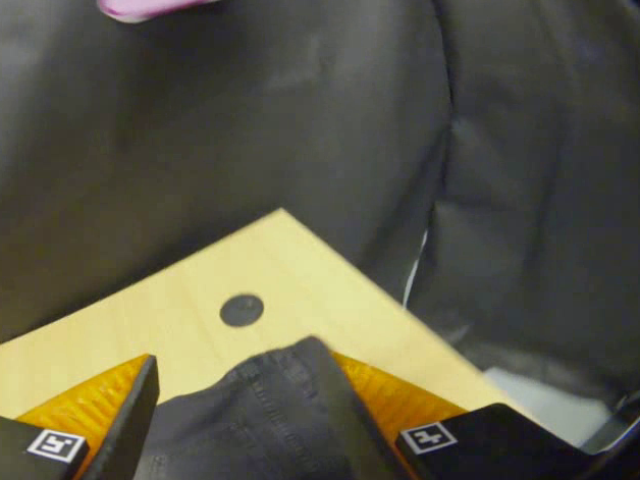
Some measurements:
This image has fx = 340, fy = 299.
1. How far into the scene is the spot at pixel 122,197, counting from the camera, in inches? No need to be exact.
Maybe 14 inches.
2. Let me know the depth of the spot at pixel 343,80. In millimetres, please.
It's roughly 456 millimetres from the lens.
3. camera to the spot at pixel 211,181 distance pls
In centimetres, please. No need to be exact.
It's about 43 centimetres away.
